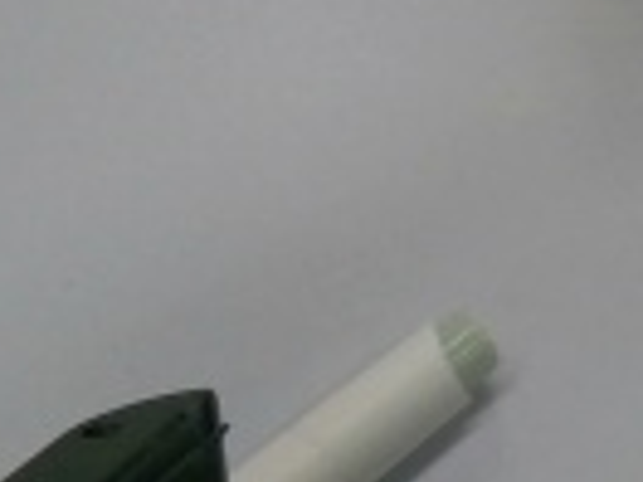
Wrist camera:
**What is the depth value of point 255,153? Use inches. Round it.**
7

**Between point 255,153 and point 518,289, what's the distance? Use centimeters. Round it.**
5

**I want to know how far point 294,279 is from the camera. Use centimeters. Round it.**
17

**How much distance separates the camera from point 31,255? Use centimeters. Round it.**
18

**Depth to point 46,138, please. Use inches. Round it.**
8

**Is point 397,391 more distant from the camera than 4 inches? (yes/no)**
Yes.

